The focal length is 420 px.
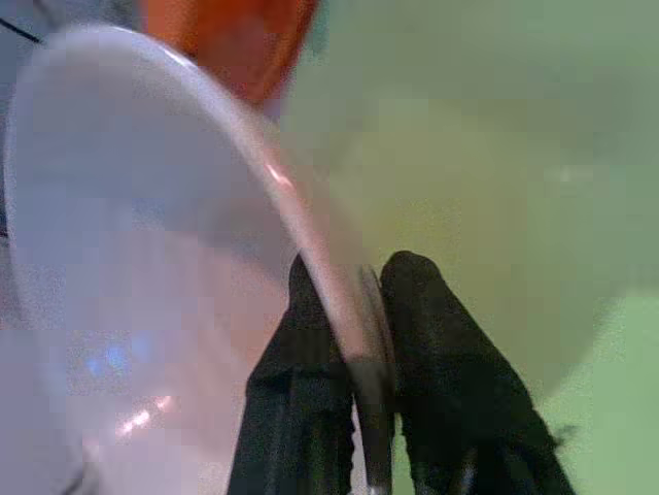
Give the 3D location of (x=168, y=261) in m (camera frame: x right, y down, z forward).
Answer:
(-0.068, 0.006, 0.173)

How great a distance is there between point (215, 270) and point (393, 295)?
110 millimetres

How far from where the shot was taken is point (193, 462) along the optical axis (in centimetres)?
16.4

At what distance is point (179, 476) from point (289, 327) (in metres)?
0.133

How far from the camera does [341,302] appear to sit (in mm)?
65

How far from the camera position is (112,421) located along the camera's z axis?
0.174 m

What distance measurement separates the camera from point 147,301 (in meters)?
0.178

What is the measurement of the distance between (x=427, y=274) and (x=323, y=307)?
0.021 metres

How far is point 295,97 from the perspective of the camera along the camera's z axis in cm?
23.4

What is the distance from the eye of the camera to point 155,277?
0.176 meters

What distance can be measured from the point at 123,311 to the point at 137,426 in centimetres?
4.8

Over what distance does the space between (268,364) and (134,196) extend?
0.389ft

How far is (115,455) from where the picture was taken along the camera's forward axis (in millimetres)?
168

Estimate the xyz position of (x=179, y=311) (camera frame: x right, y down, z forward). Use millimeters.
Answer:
(-64, 27, 177)

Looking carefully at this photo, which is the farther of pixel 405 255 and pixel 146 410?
pixel 146 410

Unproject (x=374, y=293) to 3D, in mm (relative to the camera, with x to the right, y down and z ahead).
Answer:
(7, 8, 74)

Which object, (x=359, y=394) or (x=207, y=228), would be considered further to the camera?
(x=207, y=228)

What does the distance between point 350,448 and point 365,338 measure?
1.7 cm

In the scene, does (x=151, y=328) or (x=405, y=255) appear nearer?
(x=405, y=255)

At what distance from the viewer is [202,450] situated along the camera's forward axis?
16.5 cm

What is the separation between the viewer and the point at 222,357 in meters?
0.170
